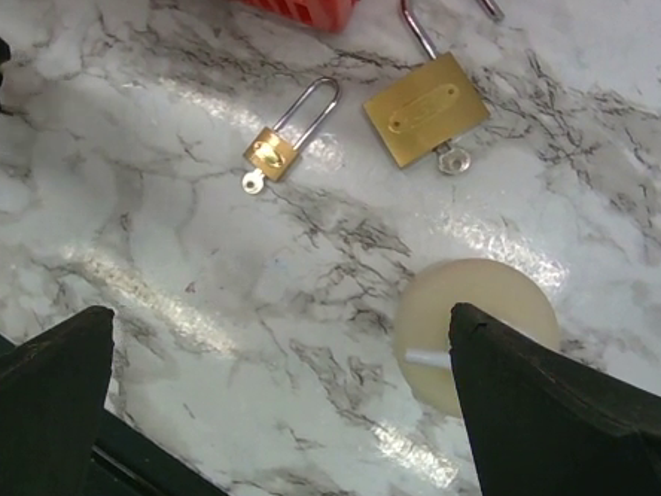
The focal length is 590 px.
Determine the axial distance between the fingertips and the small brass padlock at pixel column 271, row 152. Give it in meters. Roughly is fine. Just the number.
0.22

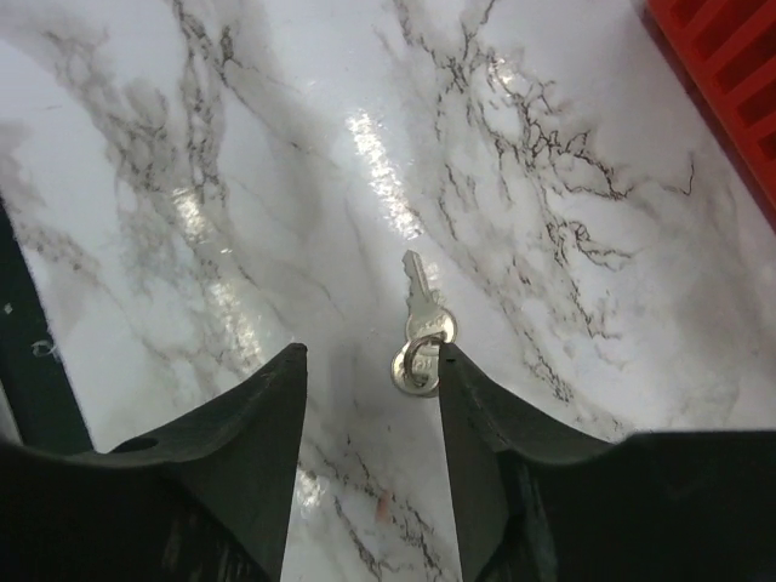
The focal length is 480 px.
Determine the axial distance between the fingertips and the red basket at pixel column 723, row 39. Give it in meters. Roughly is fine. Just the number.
0.09

